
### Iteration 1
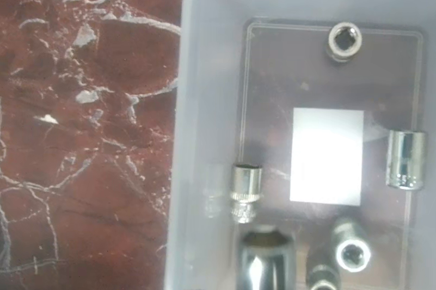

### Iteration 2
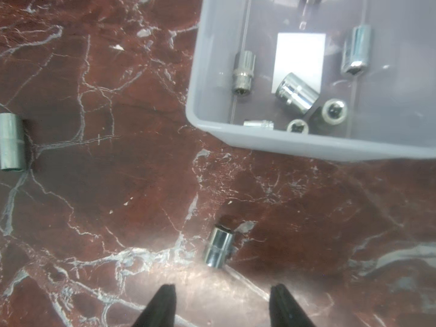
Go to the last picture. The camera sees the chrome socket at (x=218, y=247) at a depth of 14.5 centimetres.
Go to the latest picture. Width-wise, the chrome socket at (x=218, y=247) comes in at 1.7 centimetres.
